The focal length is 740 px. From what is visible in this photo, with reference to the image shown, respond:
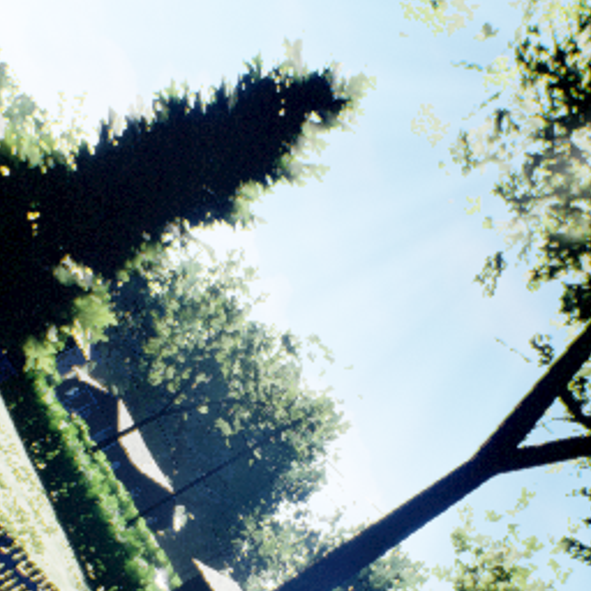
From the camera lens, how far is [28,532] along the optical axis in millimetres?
19243

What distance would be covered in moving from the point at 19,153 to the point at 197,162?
7.08 meters

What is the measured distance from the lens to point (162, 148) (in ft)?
100

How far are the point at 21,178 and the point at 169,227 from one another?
6156 millimetres

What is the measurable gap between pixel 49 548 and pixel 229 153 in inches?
690

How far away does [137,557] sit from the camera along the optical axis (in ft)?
88.8

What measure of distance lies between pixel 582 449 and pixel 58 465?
2457 centimetres

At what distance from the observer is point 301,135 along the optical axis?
113 feet

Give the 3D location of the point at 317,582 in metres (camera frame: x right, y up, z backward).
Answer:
(0.33, -4.36, -10.60)

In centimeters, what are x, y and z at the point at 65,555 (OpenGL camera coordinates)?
(-786, -880, -2347)

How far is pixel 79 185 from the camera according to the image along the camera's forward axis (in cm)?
3002

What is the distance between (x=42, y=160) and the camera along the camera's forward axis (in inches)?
1243

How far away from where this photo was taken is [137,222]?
103 ft

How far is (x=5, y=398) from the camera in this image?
3586cm

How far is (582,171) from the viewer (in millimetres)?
18962

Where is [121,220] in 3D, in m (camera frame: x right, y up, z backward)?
(-7.01, 2.73, -30.27)

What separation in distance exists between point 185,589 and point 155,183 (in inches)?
1617
